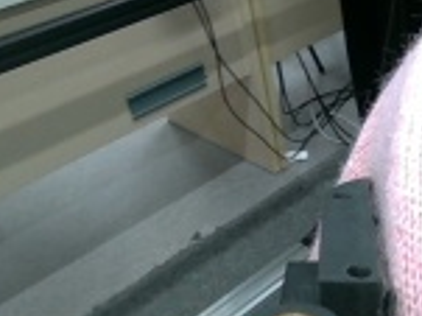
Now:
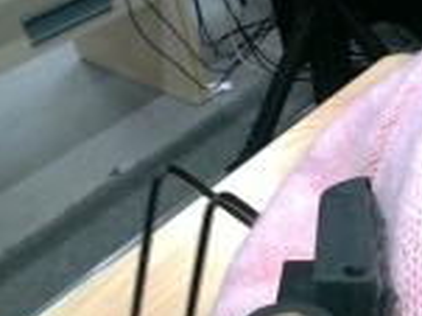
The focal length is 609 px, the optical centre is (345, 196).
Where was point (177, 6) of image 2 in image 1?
[263, 82]
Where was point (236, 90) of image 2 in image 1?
[312, 160]
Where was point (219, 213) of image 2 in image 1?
out of view
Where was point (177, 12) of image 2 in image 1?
[263, 87]
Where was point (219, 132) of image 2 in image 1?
[295, 202]
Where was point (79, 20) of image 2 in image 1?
[177, 97]
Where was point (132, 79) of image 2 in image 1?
[216, 144]
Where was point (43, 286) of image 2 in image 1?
out of view
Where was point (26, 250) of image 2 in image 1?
[113, 308]
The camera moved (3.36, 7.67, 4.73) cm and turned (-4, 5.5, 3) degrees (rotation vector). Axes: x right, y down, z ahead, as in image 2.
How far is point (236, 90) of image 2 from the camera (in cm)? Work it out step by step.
In image 1: (312, 160)
Lens distortion: small
With the camera's turn undone = (312, 160) rotated by (4, -5.5, -3) degrees = (249, 120)
Parallax in y = 120 - 90 = 30 px
Pixels from centre = 120 - 196 = -76 px
Depth = (focal length × move down - pixels from centre × move ahead) / parallax = (609 × 7.67 - (-76) × 4.73) / 30 = (4671.03 - (-359.48)) / 30 = 5030.51 / 30 = 167.7 cm
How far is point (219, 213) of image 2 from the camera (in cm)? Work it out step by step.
In image 1: out of view, so can't triangulate
Depth ≈ 44.7 cm
